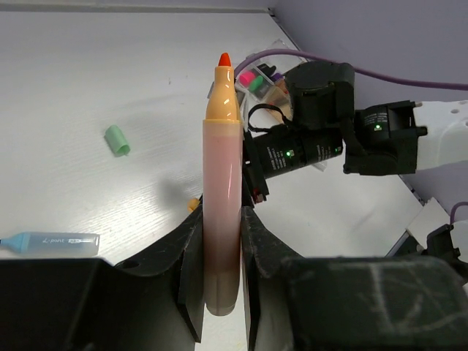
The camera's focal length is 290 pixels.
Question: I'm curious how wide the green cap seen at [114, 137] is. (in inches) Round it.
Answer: About 1in.

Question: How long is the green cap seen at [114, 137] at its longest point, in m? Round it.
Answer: About 0.04m.

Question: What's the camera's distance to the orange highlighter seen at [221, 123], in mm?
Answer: About 100mm.

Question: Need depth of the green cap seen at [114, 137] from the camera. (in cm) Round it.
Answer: About 42cm.

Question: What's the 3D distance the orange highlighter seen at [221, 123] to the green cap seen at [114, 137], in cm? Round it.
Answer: About 36cm.

